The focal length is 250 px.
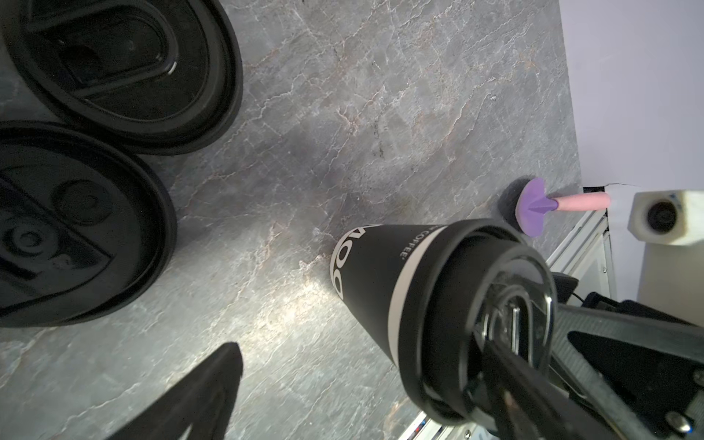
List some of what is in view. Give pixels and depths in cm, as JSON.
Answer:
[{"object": "purple-headed scoop", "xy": [534, 205], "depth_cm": 31.7}]

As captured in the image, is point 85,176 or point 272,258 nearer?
point 85,176

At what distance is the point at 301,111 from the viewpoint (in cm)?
17.7

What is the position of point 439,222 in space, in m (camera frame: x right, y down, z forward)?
(0.084, 0.005, 0.251)

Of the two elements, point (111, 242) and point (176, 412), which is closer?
point (176, 412)

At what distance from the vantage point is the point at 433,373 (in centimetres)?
9.1

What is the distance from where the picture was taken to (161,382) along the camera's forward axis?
0.485ft

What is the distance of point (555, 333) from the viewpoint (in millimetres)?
122

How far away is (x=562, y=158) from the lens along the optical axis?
366 millimetres

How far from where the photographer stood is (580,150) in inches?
15.71

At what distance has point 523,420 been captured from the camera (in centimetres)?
7.5

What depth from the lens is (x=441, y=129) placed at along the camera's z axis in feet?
0.800

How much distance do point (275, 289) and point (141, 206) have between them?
91 millimetres

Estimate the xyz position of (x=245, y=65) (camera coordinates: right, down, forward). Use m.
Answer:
(-0.071, -0.090, 0.158)

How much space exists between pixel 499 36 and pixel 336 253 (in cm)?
29.2

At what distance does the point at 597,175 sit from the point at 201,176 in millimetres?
563

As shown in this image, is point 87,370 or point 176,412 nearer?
point 176,412

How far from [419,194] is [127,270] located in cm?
21.0
